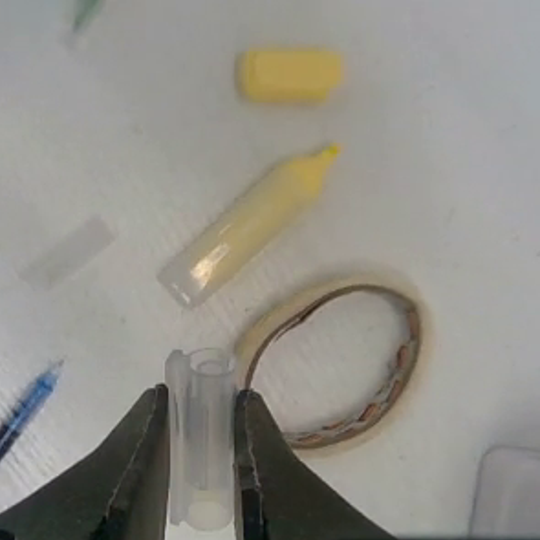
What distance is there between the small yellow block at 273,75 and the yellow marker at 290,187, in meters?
0.050 m
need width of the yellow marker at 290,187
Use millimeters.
23 mm
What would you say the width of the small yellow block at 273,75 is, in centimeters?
2.2 cm
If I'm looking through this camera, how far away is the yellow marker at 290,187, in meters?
0.331 m
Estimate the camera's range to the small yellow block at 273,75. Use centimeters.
32.1 cm
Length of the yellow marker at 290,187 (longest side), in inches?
4.1 in
